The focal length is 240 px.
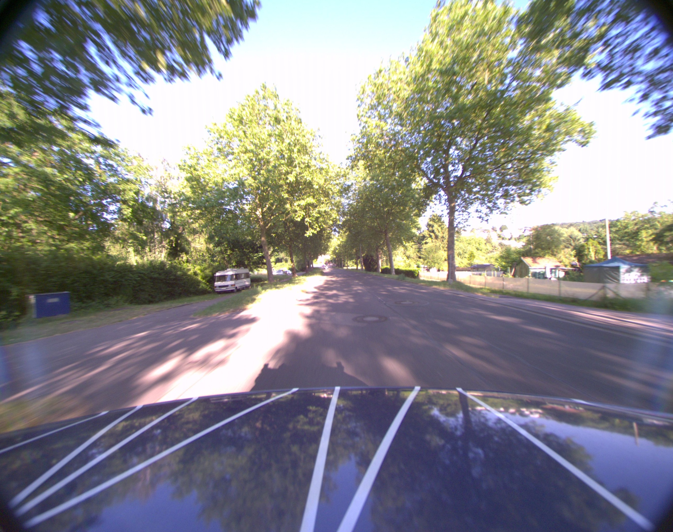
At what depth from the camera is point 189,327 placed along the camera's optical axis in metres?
8.49

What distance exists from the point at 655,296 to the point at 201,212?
29160 mm

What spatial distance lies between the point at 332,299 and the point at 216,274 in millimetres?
19355

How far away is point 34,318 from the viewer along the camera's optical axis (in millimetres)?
10961

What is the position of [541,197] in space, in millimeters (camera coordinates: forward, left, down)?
(15775, -13614, -4755)

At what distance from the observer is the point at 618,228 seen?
1471 inches

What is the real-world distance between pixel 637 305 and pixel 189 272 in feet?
108

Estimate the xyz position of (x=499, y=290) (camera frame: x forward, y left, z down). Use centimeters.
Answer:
(2053, -1406, 188)

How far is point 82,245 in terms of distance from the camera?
52.3 feet

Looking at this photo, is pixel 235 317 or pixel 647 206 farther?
pixel 647 206

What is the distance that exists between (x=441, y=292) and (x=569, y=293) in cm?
911

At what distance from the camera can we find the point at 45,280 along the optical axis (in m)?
11.9

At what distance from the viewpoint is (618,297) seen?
1270 cm

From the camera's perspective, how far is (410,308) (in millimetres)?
8584

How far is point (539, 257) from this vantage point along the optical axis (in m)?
30.1

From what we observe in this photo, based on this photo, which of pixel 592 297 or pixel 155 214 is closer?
pixel 592 297

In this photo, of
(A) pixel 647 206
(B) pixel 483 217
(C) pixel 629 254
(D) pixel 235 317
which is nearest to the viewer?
(D) pixel 235 317

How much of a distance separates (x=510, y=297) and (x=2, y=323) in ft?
92.6

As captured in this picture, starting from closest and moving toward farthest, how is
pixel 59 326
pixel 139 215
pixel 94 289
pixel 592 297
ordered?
1. pixel 59 326
2. pixel 592 297
3. pixel 94 289
4. pixel 139 215

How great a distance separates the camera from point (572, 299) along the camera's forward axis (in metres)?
14.5

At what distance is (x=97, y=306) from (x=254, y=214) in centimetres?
1334

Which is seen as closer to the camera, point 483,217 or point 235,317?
point 235,317

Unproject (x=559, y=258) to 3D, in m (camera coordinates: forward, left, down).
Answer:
(30.64, -28.78, -1.25)
